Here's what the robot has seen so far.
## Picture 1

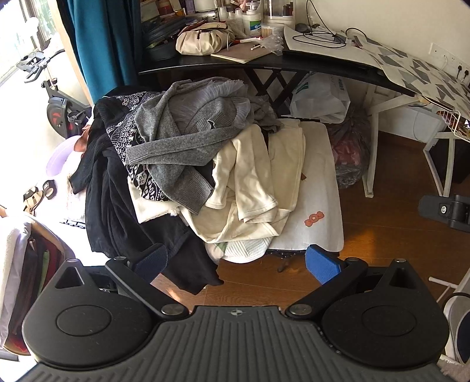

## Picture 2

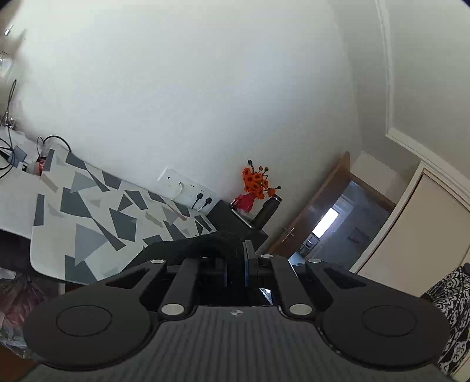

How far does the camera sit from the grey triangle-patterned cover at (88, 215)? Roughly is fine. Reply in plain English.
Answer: About 52 cm.
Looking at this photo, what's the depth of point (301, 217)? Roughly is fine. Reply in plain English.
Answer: It's about 212 cm away.
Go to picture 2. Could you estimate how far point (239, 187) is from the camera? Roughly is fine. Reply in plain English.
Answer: I'd estimate 150 cm.
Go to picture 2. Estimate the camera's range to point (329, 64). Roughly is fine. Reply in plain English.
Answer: Its depth is about 127 cm.
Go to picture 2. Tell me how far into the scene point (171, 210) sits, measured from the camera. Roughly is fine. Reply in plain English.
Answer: About 103 cm from the camera.
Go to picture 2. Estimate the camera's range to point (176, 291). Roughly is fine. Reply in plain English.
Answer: It's roughly 7 cm from the lens.
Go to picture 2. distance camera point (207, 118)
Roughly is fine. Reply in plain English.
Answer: I'd estimate 102 cm.
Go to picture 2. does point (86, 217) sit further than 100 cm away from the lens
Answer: no
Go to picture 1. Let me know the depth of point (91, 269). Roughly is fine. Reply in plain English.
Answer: Looks like 8 cm.
